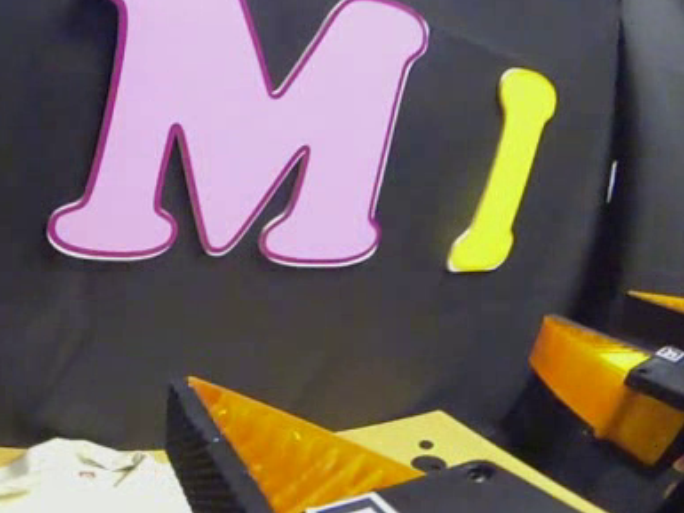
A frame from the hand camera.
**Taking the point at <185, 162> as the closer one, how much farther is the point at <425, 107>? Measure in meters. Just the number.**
0.142

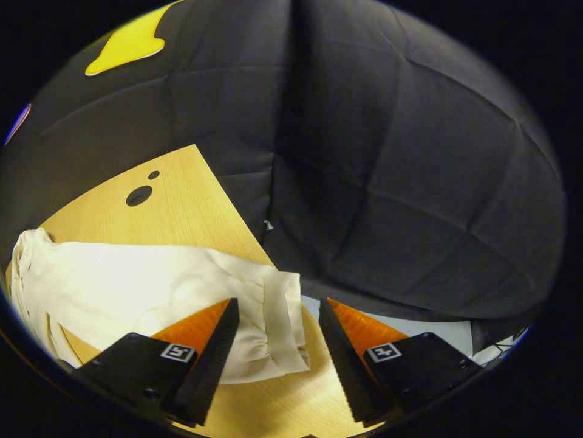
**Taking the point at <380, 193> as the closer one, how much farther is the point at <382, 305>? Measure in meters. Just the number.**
0.257

